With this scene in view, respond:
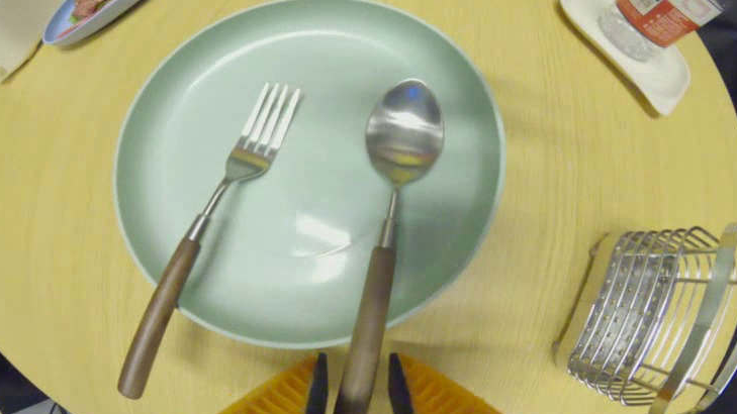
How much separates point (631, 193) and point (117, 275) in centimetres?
34.0

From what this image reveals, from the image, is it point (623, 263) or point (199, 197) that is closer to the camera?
point (623, 263)

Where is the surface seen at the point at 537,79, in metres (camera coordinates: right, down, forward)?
(0.110, -0.097, 0.177)

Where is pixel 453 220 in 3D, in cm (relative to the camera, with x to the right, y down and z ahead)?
(3.9, 0.7, 14.8)

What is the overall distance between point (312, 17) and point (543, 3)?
7.78 inches

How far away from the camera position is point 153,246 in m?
0.145

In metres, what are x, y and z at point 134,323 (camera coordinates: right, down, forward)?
(-0.147, 0.083, 0.152)

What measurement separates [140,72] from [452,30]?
0.229 meters

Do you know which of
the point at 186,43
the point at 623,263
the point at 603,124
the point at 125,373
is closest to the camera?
the point at 125,373

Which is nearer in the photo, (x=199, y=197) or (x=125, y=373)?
(x=125, y=373)

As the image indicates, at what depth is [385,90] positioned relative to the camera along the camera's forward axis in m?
0.166

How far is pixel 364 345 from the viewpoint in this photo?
0.119m

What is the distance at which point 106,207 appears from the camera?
16.2 cm

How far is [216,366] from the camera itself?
0.490 ft

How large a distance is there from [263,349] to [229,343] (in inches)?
0.78

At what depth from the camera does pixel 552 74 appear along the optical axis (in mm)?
178

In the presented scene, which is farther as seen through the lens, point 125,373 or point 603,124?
point 603,124

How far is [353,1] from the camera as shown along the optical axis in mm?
150

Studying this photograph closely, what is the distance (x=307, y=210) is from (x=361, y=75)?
0.090 m

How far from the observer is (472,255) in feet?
0.432

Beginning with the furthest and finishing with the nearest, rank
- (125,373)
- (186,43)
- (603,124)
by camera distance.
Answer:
(603,124), (186,43), (125,373)

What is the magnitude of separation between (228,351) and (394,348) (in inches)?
3.59

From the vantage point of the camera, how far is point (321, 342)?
12.6 centimetres
